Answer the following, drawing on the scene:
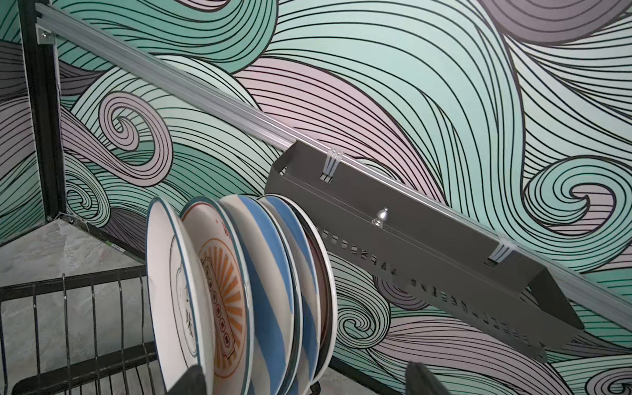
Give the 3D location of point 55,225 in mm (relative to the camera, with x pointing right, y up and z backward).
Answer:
(-567, -58, -619)

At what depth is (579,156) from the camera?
40.4cm

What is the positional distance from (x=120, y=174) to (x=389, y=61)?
0.562 m

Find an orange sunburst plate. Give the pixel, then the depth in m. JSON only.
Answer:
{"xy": [224, 303], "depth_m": 0.244}

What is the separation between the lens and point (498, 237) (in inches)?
17.36

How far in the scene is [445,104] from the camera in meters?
0.419

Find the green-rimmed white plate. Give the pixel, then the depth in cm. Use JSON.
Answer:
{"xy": [173, 298], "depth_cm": 31.2}

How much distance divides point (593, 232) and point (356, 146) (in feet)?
1.167

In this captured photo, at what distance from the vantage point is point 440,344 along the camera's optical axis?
58.5cm

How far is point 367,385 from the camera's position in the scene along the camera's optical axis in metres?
0.627

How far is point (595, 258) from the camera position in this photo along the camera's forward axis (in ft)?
1.471

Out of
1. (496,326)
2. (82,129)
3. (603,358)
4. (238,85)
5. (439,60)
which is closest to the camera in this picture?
(496,326)

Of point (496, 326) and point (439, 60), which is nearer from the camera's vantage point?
point (496, 326)

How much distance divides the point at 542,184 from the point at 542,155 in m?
0.040

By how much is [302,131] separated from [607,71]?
0.381 meters

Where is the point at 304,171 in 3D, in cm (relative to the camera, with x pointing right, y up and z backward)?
(-1.8, 3.7, -46.4)

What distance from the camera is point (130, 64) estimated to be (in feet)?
1.550

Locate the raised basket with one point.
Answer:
(63,280)

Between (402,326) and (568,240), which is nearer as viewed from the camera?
(568,240)

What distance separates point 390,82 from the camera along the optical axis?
424 mm
